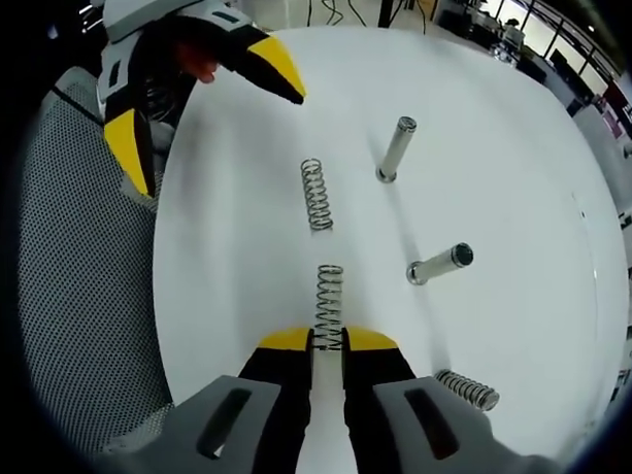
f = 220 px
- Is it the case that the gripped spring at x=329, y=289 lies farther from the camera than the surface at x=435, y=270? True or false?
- True
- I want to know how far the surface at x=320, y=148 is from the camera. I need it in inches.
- Estimated at 6.9 in.
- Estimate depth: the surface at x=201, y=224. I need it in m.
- 0.156 m or so.
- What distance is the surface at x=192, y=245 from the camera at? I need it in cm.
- It's 15.0 cm away.
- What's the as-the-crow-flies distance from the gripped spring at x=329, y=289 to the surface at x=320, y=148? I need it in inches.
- That's roughly 4.5 in.
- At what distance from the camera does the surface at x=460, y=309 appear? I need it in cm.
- I'd estimate 12.8 cm.
